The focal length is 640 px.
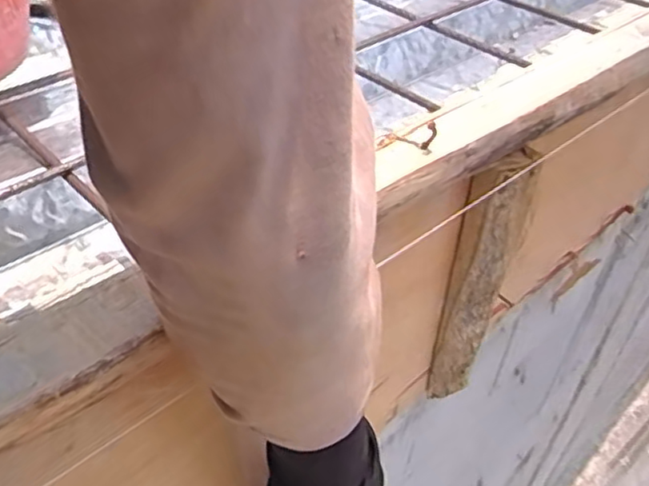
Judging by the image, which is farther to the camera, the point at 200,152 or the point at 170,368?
the point at 170,368

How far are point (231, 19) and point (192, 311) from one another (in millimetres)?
120

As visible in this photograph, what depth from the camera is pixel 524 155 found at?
53.1 centimetres

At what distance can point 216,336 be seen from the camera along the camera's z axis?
24.3 cm

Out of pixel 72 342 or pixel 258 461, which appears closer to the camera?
pixel 72 342

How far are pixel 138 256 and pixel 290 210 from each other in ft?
0.230

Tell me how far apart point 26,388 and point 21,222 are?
0.276 m

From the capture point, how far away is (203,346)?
0.829 feet

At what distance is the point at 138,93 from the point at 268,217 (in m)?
0.055

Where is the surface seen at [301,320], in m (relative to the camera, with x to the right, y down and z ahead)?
(-0.008, 0.027, 0.221)

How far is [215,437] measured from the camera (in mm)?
428

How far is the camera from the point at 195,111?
16.0 cm

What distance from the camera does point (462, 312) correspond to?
2.025 ft

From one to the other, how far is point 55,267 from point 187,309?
0.290 meters

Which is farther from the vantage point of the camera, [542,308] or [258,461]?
[542,308]

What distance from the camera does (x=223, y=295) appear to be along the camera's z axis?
0.218 m

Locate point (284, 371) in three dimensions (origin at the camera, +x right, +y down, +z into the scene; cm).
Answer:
(-1.5, 4.9, 24.5)

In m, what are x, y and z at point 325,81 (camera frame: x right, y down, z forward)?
(0.000, -0.045, 0.178)

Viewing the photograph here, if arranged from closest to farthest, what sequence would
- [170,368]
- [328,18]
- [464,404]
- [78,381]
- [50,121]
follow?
1. [328,18]
2. [78,381]
3. [170,368]
4. [50,121]
5. [464,404]

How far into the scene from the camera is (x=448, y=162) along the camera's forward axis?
1.357ft

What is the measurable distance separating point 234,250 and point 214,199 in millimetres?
21

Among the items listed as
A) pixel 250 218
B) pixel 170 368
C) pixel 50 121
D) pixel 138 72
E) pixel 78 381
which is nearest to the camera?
pixel 138 72

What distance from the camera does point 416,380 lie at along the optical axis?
2.200ft
